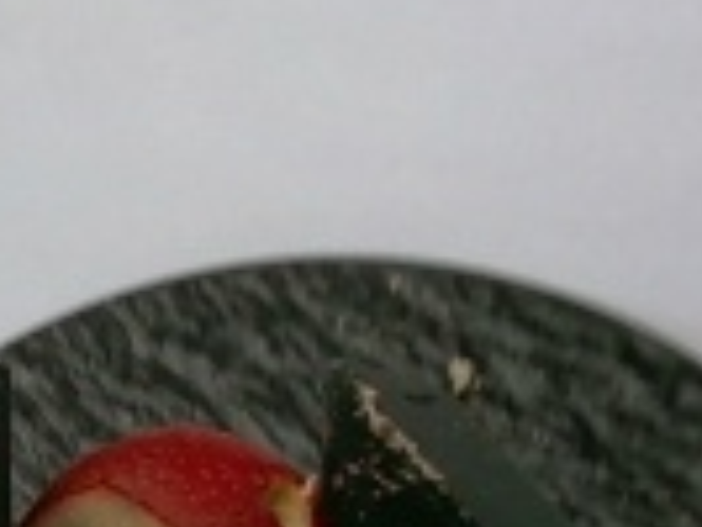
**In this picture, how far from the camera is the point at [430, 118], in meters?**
roughly 0.284 m

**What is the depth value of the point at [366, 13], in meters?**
roughly 0.321 m

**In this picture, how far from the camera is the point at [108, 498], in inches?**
roughly 3.7 in

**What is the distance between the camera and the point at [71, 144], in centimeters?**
roughly 32.1 cm

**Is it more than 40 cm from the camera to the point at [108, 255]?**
nope

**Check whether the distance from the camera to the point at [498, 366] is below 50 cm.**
yep

